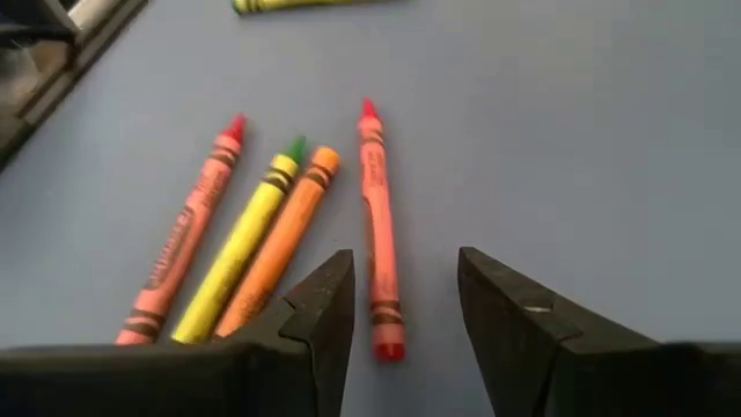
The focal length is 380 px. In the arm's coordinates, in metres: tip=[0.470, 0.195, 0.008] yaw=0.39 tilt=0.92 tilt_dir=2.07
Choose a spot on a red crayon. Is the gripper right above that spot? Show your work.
Red crayon: at (376, 232)
Where the gripper would land: (408, 277)
Error right in the picture ≈ -0.008 m
Error up in the picture ≈ 0.011 m
Picture right, in the arm's axes = (cos(yaw), sin(yaw)) = (cos(0.39), sin(0.39)) = (0.925, 0.380)
Picture up, in the arm's axes = (-sin(yaw), cos(yaw)) = (-0.380, 0.925)
Move = error right × picture right + error up × picture up = -0.008 × (0.925, 0.380) + 0.011 × (-0.380, 0.925) = (-0.012, 0.007) m
New position = tip + move = (0.470, 0.195) + (-0.012, 0.007) = (0.458, 0.202) m
Distance to move = √((-0.012)² + 0.007²) = 0.014 m
Lined up (within 0.02 m)? 0.014 < 0.02, so yes
